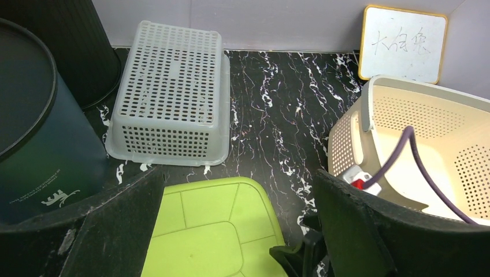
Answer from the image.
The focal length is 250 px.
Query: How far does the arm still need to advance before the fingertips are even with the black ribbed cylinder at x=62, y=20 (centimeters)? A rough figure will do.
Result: About 32 cm.
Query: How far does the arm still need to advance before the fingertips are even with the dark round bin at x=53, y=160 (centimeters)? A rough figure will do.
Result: About 10 cm.
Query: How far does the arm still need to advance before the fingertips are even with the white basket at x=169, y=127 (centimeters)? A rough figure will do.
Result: About 24 cm.
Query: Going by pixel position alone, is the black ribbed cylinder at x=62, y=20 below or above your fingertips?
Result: Above.
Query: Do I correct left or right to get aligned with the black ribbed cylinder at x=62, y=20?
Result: Left.
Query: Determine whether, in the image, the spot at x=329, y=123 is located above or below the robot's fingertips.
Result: Above.
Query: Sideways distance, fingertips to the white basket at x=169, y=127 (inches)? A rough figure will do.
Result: Left 5 in.
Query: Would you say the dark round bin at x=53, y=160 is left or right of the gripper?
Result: Left.
